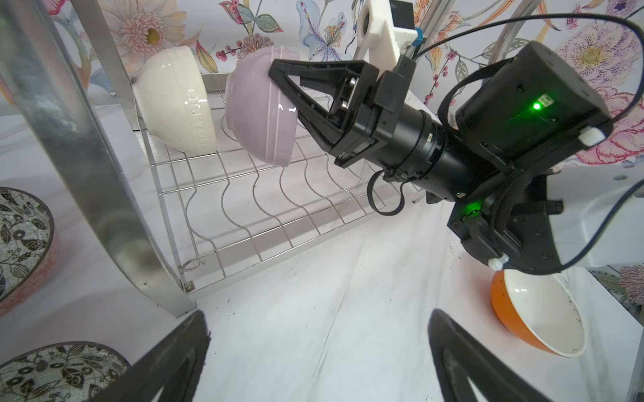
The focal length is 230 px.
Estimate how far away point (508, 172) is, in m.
0.17
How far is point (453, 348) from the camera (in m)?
0.08
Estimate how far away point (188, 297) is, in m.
0.20
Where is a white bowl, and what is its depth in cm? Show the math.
Location: (168, 87)
Opposite edges: (141, 115), (206, 95)
Span in the image = √((206 − 141)² + (115 − 95)²) = 68 px
Real span ≈ 7.1 cm
Distance = focal length × real span / span in the image = 230 × 7.1 / 68 = 24.0 cm
